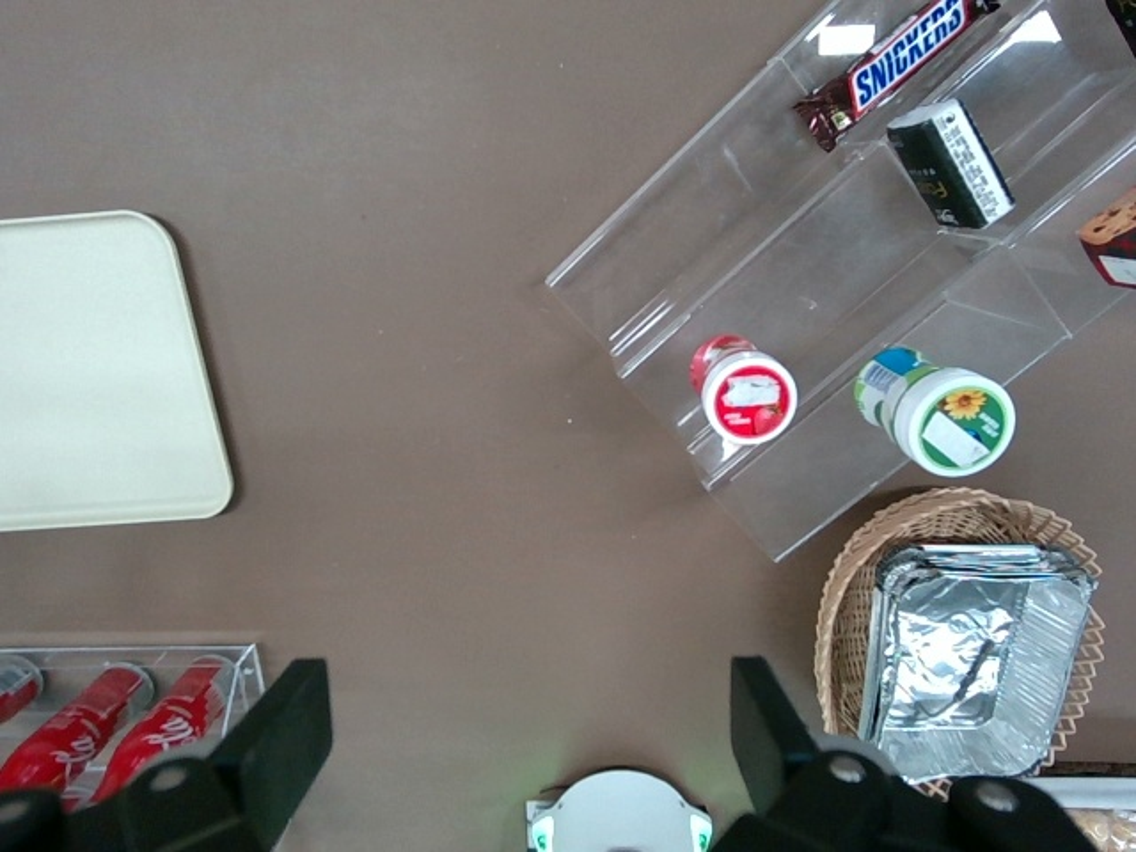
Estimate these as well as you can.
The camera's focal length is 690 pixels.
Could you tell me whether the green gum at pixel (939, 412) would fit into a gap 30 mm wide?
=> No
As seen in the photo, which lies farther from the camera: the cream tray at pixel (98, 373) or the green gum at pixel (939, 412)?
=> The cream tray.
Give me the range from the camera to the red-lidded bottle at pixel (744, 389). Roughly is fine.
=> It's about 40 cm away.
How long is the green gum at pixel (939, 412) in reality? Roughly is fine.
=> About 9 cm.
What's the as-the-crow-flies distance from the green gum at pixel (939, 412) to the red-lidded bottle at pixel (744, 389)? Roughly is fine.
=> 10 cm or so.
